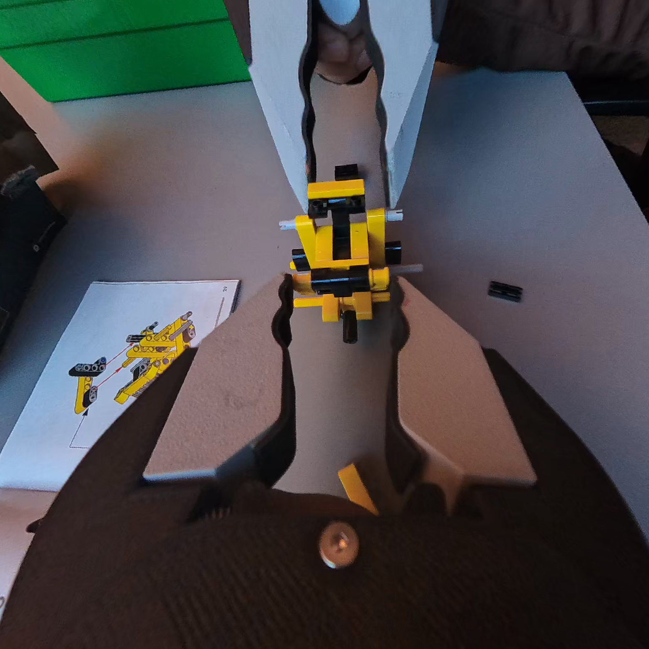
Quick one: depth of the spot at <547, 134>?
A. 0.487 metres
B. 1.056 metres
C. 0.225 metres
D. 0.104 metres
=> C
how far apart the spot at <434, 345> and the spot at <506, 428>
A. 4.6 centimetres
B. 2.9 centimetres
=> B
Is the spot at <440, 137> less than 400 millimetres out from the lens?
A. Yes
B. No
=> A
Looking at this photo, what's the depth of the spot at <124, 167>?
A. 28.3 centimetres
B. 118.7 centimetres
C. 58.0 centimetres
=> A
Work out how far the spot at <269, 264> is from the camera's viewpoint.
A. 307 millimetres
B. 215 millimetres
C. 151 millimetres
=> B
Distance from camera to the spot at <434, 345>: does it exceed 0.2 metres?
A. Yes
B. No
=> B
